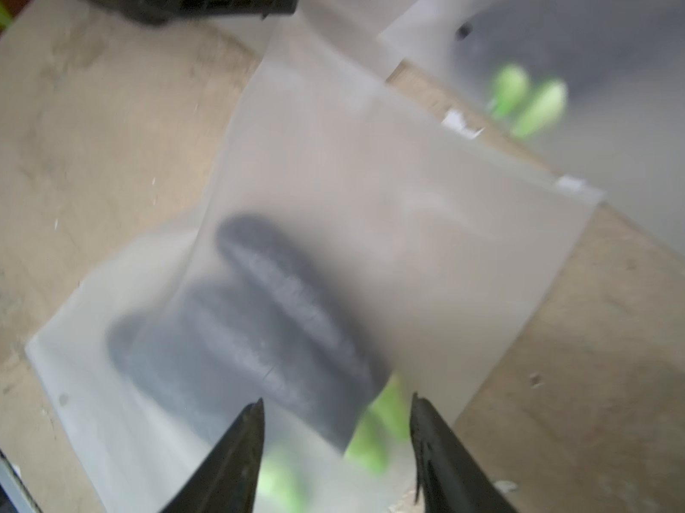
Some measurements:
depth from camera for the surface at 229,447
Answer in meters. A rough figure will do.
~0.07 m

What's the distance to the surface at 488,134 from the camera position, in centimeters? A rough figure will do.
~21 cm

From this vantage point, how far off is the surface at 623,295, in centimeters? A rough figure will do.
~17 cm

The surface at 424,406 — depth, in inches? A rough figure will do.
~4 in

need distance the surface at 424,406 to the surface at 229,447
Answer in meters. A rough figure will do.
~0.06 m

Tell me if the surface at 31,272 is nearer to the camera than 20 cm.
no

